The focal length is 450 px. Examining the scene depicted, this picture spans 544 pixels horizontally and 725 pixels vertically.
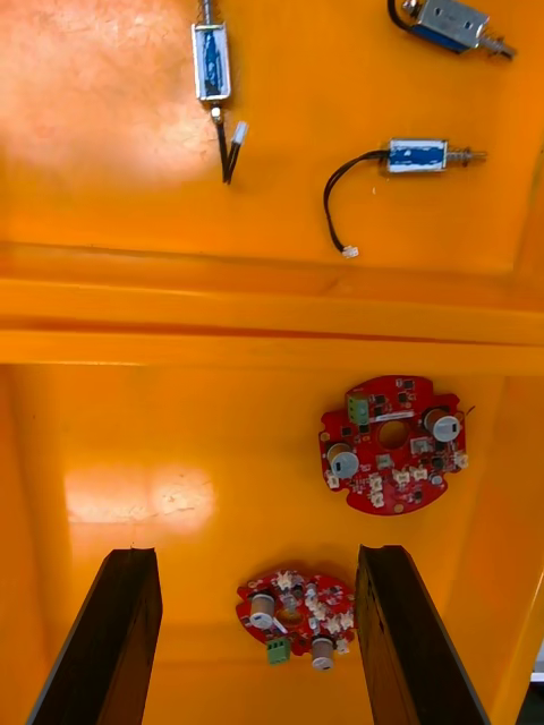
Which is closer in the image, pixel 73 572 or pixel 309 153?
pixel 309 153

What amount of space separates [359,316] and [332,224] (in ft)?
0.231

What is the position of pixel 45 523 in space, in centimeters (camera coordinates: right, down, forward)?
(-14.1, 11.3, 29.0)

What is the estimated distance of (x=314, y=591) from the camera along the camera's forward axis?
300 millimetres

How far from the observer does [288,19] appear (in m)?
0.205

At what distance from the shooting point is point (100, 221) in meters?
0.231

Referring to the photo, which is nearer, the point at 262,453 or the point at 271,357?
the point at 271,357

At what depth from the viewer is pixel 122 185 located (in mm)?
225

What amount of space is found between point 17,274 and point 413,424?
237 mm

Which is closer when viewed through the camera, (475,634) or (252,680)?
(475,634)

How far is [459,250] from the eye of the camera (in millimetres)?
245

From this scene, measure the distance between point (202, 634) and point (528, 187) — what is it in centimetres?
36.5

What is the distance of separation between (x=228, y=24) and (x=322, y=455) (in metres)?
0.233

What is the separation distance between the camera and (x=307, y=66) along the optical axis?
21.2cm

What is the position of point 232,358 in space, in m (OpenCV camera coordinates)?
(-0.012, 0.003, 0.191)

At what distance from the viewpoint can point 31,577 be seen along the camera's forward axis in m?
0.294

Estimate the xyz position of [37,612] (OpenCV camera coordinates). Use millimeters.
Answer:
(-154, 180, 304)

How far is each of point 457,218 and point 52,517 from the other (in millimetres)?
306

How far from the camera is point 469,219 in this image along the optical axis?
23.9cm

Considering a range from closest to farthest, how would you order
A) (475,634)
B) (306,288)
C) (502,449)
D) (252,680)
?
(306,288) < (502,449) < (475,634) < (252,680)

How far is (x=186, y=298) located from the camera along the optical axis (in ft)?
0.596

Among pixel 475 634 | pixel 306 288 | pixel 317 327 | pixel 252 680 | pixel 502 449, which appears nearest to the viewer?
pixel 317 327

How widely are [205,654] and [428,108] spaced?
0.391 m
